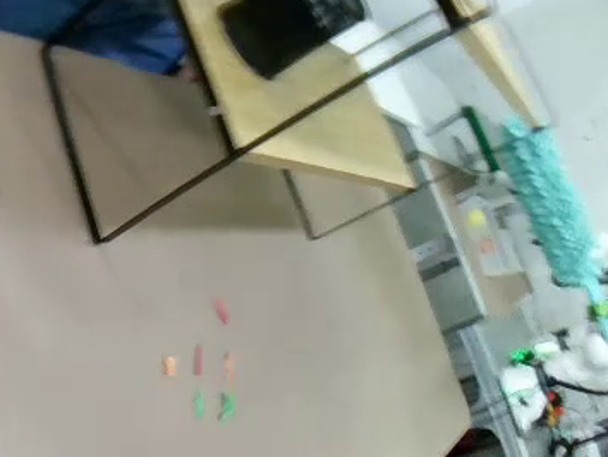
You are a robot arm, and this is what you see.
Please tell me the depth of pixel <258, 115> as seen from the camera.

The camera is 0.49 metres from pixel <258, 115>.

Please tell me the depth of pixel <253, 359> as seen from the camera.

The camera is 0.65 metres from pixel <253, 359>.

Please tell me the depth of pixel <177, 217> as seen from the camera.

The camera is 0.66 metres from pixel <177, 217>.

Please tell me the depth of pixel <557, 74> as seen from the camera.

The camera is 3.58 metres from pixel <557, 74>.

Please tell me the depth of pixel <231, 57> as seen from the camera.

The camera is 0.50 metres from pixel <231, 57>.

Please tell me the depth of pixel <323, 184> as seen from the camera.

The camera is 1.06 metres from pixel <323, 184>.

